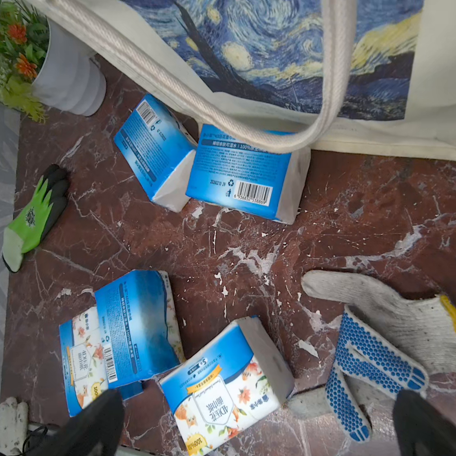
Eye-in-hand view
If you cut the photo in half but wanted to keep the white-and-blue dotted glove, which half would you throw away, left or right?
left
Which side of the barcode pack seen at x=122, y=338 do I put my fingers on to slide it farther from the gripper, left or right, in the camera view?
right
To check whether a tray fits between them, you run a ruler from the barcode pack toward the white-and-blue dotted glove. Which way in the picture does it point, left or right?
right
